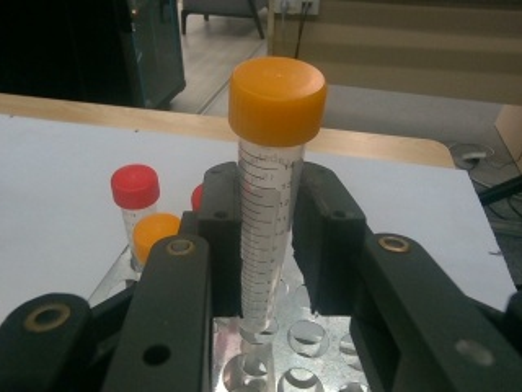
distance from the red cap at <134, 178> to the orange cap at <278, 90>? Answer: Around 10.9 cm.
How far should the jaws open to grab the red cap at <134, 178>? Answer: Just about 2.0 cm.
Which is at less depth: the red cap at <134, 178> or the orange cap at <278, 90>? Answer: The orange cap is in front.
